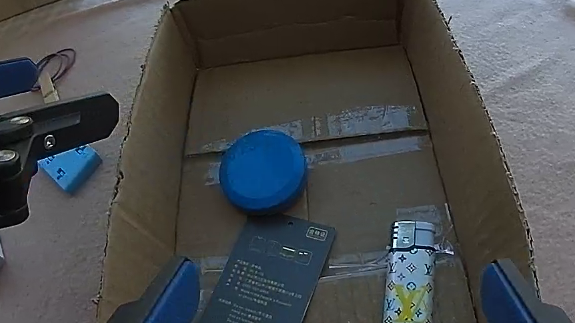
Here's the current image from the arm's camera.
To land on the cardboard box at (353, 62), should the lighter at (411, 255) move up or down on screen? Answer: up
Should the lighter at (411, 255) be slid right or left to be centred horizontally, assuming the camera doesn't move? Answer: left
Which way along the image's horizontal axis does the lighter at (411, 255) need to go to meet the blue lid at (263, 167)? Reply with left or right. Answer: left
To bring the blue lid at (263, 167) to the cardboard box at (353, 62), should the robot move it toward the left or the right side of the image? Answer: right
